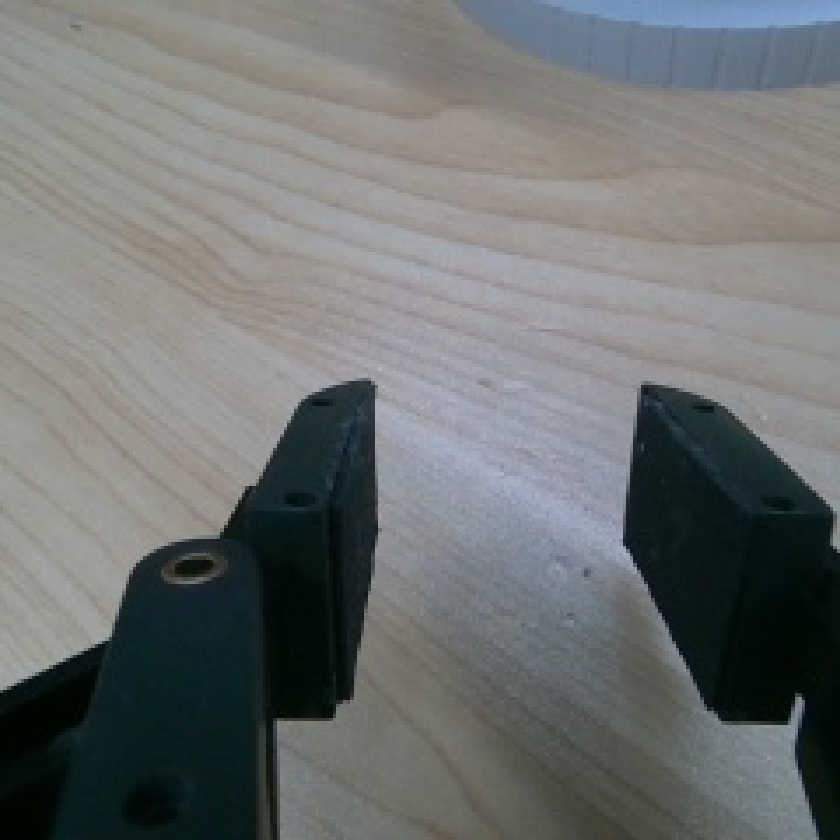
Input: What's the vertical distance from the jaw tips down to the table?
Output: 0.016 m
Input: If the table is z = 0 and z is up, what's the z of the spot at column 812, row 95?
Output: 0.000 m
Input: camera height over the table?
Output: 0.114 m
